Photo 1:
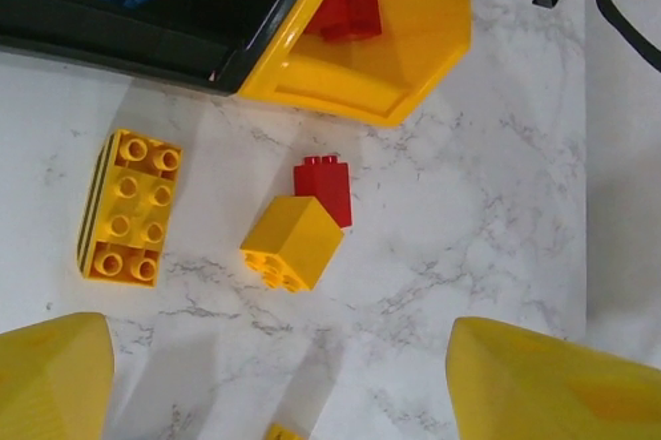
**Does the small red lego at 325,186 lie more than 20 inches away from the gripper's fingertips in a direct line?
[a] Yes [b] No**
[b] No

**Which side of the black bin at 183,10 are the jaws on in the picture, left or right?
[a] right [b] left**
[a] right

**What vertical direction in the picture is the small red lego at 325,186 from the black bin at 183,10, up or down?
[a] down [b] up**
[a] down

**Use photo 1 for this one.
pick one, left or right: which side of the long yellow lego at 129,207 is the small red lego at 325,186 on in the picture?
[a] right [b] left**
[a] right

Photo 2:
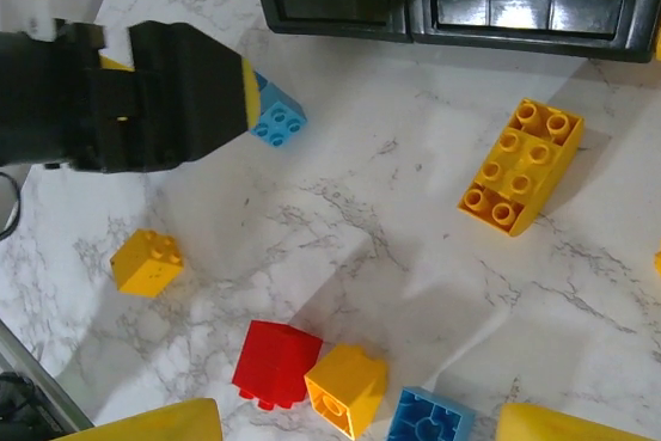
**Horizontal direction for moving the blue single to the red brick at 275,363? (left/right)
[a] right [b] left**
[b] left

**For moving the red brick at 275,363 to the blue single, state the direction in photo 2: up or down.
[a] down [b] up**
[a] down

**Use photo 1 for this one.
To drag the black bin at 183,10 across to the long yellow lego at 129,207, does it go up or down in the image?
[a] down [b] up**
[a] down

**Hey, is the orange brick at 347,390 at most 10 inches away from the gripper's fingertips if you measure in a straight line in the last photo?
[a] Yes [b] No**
[a] Yes

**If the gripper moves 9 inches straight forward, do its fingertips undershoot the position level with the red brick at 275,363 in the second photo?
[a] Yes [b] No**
[b] No

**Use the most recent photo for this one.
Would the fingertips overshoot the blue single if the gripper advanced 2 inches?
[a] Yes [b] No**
[b] No

